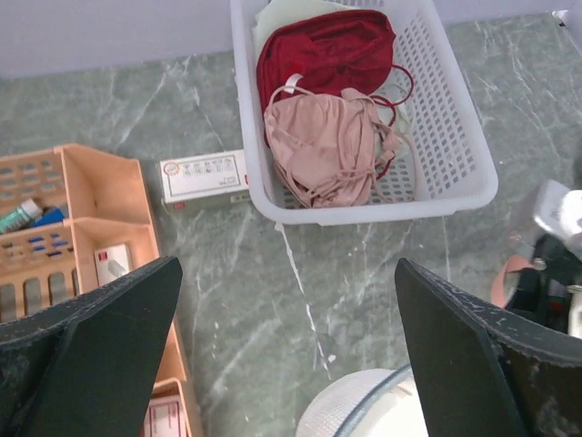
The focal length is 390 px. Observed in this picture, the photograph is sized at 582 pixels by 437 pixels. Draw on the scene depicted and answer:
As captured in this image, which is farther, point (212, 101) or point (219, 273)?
point (212, 101)

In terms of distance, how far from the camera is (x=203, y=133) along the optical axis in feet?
1.695

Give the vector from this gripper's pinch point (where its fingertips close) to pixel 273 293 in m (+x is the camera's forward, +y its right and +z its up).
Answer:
(0.293, -0.018, -0.066)

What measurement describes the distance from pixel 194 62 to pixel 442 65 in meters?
0.338

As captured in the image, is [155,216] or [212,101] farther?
[212,101]

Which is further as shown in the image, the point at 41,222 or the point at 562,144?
the point at 562,144

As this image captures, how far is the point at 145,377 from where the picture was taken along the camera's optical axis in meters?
0.119

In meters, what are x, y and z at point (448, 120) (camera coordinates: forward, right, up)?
(0.466, 0.190, 0.118)

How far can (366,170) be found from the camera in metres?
0.467

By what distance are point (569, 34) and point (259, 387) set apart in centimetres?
78.6

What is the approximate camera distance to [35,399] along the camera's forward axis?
7.1 centimetres

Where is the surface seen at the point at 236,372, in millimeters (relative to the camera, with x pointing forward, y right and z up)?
(406, -56, -159)

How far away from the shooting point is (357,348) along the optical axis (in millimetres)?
427

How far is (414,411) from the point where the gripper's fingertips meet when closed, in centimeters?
21.8

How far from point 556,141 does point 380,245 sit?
0.342 meters

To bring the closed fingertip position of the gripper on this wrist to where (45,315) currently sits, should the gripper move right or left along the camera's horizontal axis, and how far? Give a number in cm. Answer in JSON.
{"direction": "left", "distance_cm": 5.5}

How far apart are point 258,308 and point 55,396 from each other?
0.364m

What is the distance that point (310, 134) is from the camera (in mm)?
466

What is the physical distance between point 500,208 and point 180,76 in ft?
1.556

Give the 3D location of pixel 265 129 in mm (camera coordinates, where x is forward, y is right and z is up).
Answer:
(448, -28, 101)

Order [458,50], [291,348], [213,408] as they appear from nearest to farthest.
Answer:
[213,408], [291,348], [458,50]

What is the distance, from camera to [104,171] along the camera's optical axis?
44.2 cm

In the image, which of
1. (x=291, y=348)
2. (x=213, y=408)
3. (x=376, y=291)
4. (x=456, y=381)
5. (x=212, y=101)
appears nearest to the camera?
(x=456, y=381)

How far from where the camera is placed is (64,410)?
7.9cm

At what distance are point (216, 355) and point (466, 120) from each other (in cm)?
37.8

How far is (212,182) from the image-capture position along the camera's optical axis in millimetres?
451

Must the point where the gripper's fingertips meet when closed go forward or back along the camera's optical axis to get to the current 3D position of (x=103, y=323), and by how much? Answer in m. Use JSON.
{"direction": "back", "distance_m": 0.055}
